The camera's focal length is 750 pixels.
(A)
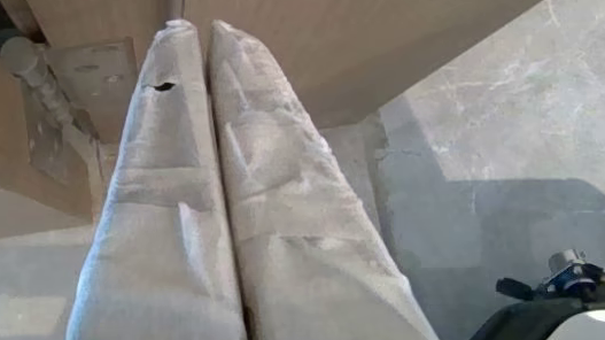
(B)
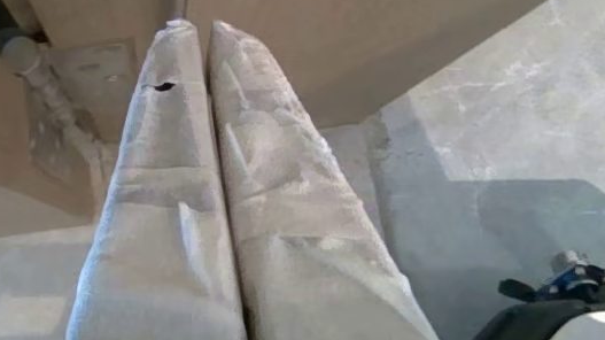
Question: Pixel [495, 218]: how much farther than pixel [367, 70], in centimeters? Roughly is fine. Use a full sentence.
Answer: The range offset of pixel [495, 218] beyond pixel [367, 70] is 27 cm.

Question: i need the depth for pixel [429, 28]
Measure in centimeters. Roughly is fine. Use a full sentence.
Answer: Measured from the camera, pixel [429, 28] is 38 cm away.

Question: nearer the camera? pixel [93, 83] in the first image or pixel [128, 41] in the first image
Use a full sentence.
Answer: Of pixel [93, 83] in the first image and pixel [128, 41] in the first image, the lower depth value goes to pixel [128, 41] in the first image.

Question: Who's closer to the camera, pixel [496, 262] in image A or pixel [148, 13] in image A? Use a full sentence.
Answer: Between pixel [496, 262] in image A and pixel [148, 13] in image A, the one more in the foreground is pixel [148, 13] in image A.

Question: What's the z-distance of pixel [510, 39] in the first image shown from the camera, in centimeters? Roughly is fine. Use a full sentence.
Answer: The range from the camera to pixel [510, 39] in the first image shown is 77 cm.

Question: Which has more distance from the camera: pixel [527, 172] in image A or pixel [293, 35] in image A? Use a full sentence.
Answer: Of pixel [293, 35] in image A and pixel [527, 172] in image A, the camera is farther from pixel [527, 172] in image A.

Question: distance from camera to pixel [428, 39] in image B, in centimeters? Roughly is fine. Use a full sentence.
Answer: Looking through the camera, pixel [428, 39] in image B is about 41 cm away.

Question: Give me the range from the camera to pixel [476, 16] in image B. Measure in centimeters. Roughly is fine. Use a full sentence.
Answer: Pixel [476, 16] in image B has a depth from the camera of 37 cm.

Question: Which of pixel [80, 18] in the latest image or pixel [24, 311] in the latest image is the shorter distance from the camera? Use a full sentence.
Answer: Of pixel [80, 18] in the latest image and pixel [24, 311] in the latest image, nearest the camera position is pixel [80, 18] in the latest image.

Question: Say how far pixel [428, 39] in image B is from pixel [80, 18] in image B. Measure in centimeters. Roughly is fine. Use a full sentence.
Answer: The distance separating pixel [428, 39] in image B and pixel [80, 18] in image B is roughly 19 cm.

